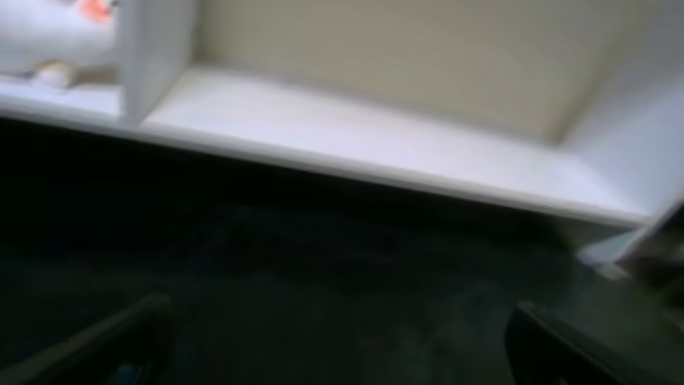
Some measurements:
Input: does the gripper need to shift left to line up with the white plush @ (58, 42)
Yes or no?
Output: Yes.
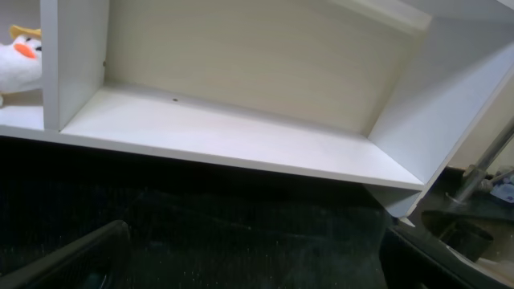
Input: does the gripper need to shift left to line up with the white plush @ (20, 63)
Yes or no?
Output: Yes.
